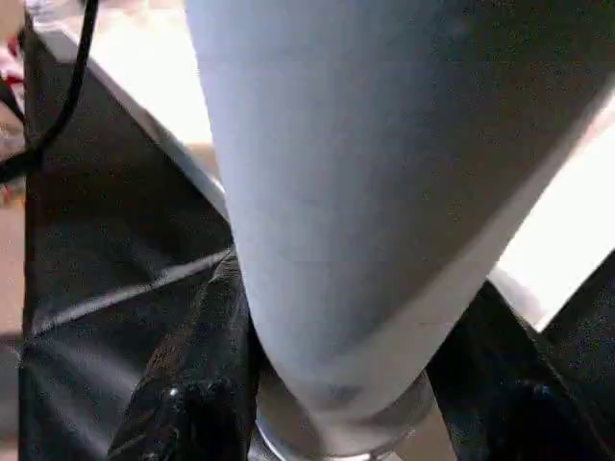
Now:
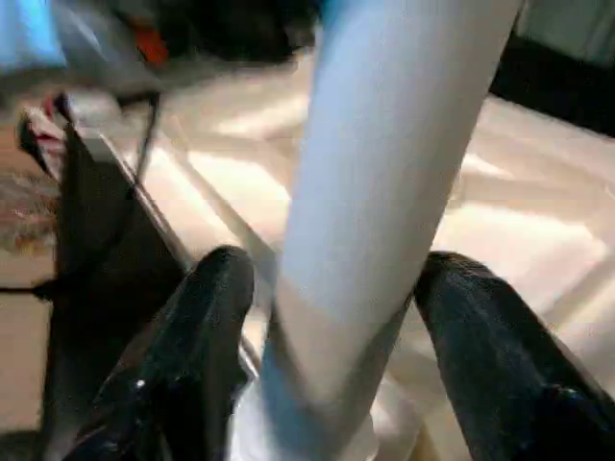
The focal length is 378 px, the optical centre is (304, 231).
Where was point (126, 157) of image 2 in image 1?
[101, 53]
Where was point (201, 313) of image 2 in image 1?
on the gripper
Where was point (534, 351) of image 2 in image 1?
on the gripper
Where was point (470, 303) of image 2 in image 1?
on the gripper
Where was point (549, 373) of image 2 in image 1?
on the gripper
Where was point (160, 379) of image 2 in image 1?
on the gripper
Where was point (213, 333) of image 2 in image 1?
on the gripper
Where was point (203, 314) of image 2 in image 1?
on the gripper
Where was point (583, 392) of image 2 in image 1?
on the gripper
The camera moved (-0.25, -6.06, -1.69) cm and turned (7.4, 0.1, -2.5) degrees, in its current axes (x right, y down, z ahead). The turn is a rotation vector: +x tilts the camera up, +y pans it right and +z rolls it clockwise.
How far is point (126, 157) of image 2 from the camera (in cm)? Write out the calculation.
Same point in image 1: (101, 53)
Lens distortion: small
Without the rotation = (101, 53) rotated by (-7.4, -0.1, 2.5) degrees = (117, 101)
Disparity in y = 101 - 157 = -56 px
Pixels from centre = 101 - 231 = -130 px
Depth = (focal length · move down - pixels from centre · move ahead) / disparity = (378 · (-6.06) - (-130) · (-1.69)) / (-56) = (-2290.68 - 219.7) / (-56) = -2510.38 / (-56) = 44.8 cm
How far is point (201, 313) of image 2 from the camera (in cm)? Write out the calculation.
Same point in image 1: it moves with the camera, so can't triangulate
Depth ≈ 7.2 cm
